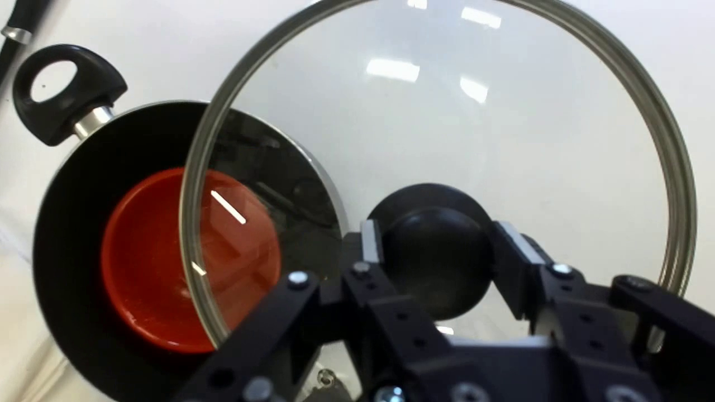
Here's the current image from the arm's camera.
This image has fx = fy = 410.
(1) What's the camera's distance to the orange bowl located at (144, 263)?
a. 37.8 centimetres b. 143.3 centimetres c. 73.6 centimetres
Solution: a. 37.8 centimetres
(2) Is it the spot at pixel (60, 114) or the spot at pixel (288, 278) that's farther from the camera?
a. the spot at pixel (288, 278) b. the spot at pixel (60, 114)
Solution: b. the spot at pixel (60, 114)
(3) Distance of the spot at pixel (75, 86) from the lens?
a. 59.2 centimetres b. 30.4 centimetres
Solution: b. 30.4 centimetres
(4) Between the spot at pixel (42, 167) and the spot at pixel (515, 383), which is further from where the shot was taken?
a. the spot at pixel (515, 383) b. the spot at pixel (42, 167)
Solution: b. the spot at pixel (42, 167)
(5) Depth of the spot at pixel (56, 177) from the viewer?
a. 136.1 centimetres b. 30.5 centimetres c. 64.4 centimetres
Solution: b. 30.5 centimetres
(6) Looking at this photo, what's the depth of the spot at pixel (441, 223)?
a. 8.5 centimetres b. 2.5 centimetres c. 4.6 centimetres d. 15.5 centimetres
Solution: d. 15.5 centimetres
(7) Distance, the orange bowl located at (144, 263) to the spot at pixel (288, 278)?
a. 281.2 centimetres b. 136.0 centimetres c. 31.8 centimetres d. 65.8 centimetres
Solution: c. 31.8 centimetres
